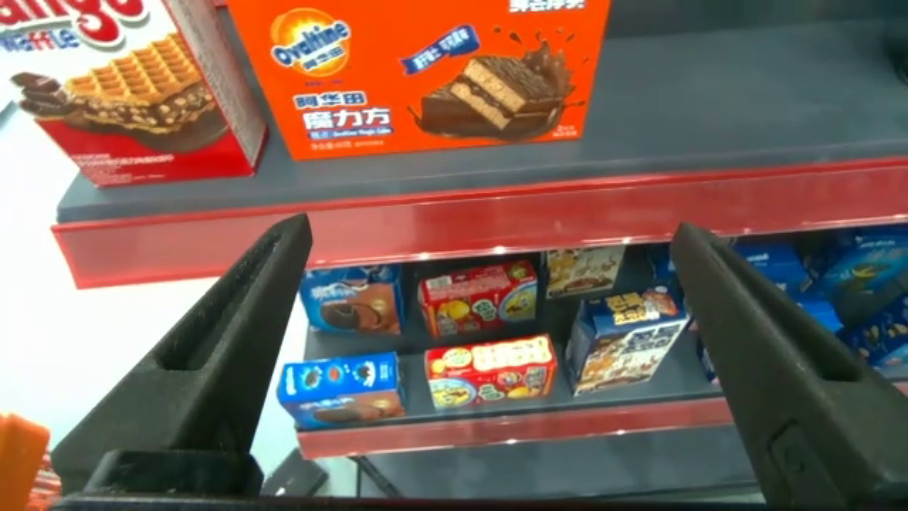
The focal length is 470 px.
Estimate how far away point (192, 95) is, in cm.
24.0
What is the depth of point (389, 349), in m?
0.669
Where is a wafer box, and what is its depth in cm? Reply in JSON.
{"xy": [135, 85], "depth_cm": 23.3}
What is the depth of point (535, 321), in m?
0.667
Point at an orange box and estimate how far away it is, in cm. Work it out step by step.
Pixel: (424, 71)
Endpoints: (258, 80), (592, 80)
Size in the image = 592 - 258 = 334 px
True size: about 17.8 cm
Distance from the camera = focal length * true size / size in the image = 470 * 17.8 / 334 = 25.0 cm
